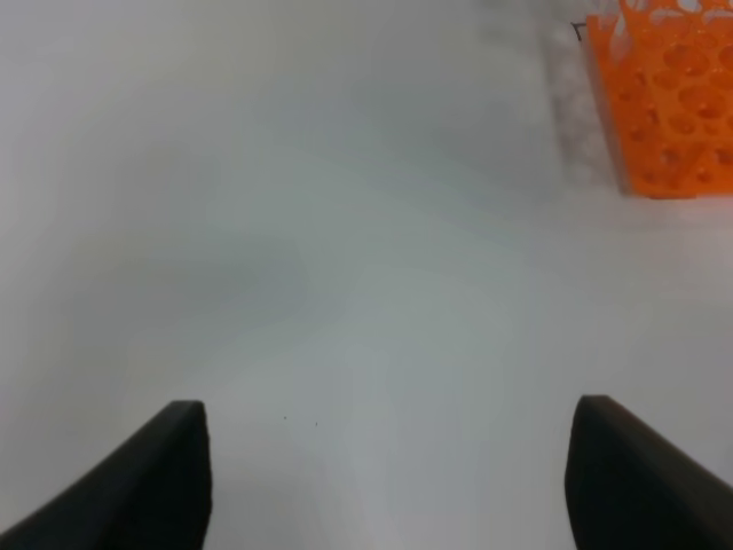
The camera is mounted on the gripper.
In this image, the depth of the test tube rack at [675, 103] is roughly 42.8 centimeters.
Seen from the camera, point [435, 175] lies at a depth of 45.2 centimeters.
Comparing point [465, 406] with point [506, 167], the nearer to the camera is point [465, 406].
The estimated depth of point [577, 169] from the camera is 46.1 centimeters.
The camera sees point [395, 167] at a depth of 45.4 centimeters.
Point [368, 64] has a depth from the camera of 50.0 centimeters.
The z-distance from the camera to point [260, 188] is 44.1 centimeters.
